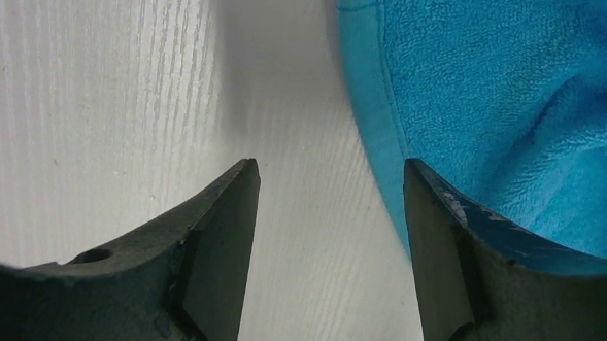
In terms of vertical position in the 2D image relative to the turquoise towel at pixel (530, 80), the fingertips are further down.
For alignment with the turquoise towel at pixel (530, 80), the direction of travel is right.
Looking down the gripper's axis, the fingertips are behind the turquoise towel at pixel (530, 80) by 2.7 cm.
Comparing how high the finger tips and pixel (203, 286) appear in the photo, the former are higher.
